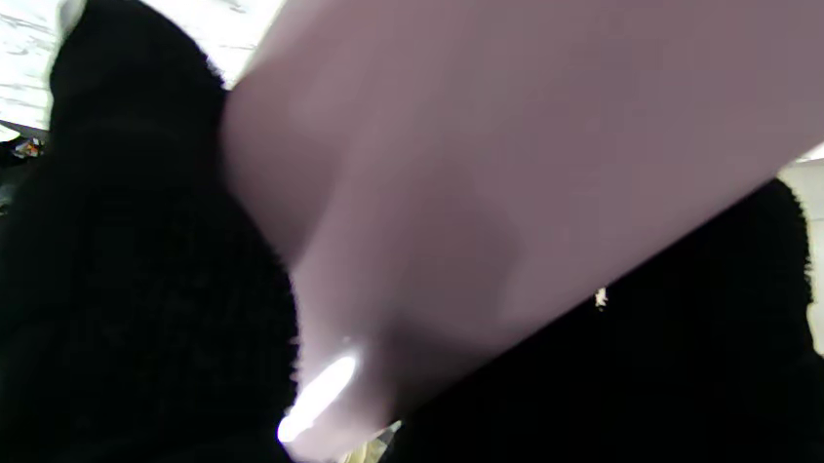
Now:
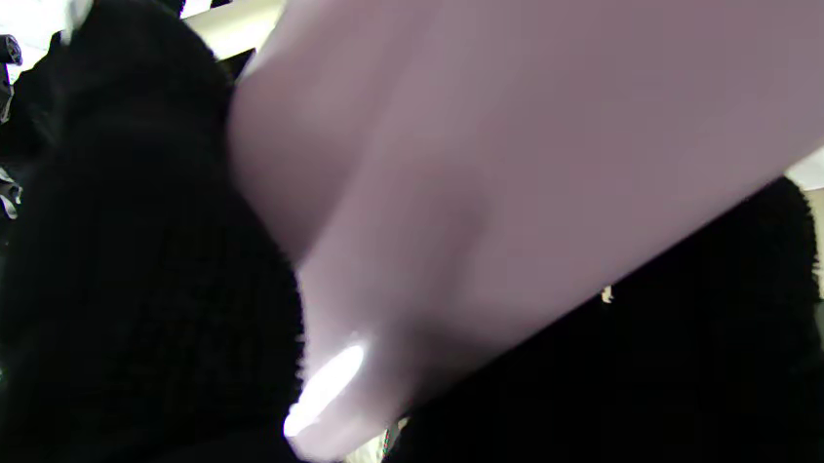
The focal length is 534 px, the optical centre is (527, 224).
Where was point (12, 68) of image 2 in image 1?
hidden
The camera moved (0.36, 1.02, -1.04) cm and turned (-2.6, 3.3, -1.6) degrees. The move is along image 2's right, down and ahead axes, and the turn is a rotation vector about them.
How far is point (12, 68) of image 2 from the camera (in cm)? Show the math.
Same point in image 1: hidden, so can't triangulate
Estimated depth ≈ 30.7 cm
